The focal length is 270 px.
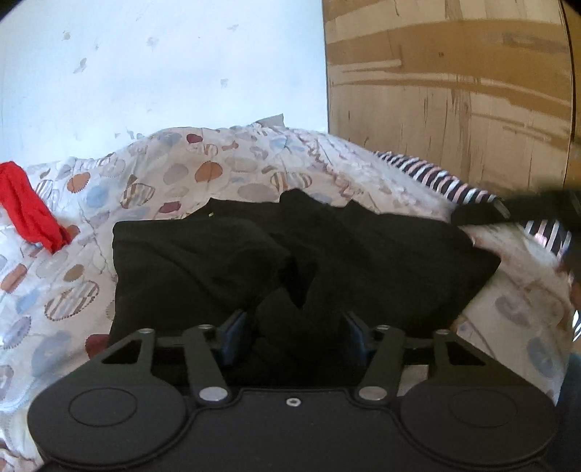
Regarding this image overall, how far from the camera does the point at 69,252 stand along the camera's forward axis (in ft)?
1.070

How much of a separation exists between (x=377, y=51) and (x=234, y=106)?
79.9cm

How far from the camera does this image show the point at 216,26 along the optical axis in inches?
40.70

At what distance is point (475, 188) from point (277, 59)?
1.281m

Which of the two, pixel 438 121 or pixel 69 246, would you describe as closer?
pixel 69 246

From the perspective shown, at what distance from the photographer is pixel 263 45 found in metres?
1.183

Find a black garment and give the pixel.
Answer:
(225,261)

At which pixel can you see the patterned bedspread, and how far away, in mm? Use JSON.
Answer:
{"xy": [203, 174], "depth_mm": 515}

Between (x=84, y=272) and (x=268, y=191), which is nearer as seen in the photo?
(x=84, y=272)

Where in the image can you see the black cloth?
(291, 309)

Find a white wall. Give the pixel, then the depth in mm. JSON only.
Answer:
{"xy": [145, 73], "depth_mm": 1019}

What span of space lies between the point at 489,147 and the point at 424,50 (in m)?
0.458

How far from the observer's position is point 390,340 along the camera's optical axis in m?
0.088

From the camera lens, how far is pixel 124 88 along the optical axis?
3.305 feet

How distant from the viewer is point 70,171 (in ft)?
1.446

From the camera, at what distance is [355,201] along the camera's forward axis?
39.8 centimetres

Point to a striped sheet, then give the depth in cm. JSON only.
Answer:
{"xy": [454, 182], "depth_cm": 59.3}

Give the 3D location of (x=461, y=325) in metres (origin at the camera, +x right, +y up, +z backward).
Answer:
(0.123, -0.055, -0.169)

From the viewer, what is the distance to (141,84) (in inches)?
40.97

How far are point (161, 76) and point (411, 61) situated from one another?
3.911 ft

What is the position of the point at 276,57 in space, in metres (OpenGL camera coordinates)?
(-0.101, 1.086, -1.242)

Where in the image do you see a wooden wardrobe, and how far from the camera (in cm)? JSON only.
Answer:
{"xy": [454, 91], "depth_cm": 70.8}

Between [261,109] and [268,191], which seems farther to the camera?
[261,109]
